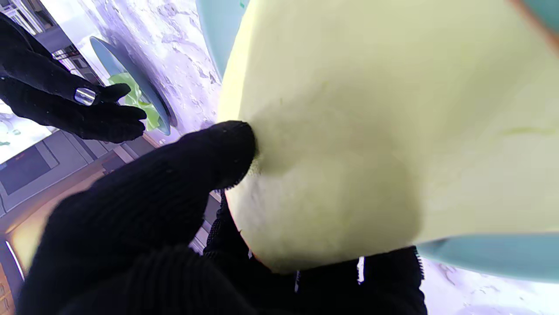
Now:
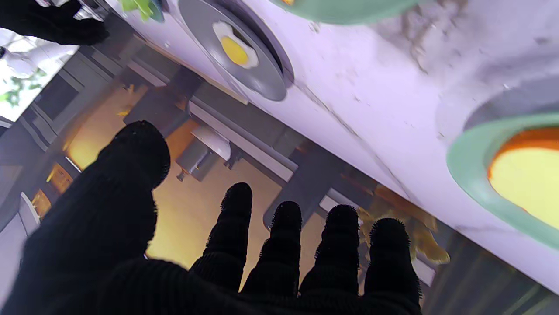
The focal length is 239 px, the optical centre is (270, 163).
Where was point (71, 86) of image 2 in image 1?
[45, 161]
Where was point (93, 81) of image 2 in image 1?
[72, 159]
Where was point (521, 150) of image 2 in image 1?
out of view
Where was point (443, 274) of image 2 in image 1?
out of view
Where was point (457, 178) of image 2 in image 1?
out of view
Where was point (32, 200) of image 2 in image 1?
out of view
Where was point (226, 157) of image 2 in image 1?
hidden
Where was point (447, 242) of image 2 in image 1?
out of view
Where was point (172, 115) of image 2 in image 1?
hidden
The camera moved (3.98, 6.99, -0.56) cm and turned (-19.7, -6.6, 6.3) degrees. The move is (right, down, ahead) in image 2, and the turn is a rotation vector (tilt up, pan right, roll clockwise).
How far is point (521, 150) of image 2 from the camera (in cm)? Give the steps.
Match in image 1: out of view, so can't triangulate
Estimated depth ≈ 13.6 cm
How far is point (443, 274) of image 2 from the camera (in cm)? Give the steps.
Match in image 1: out of view, so can't triangulate
Estimated depth ≈ 39.5 cm
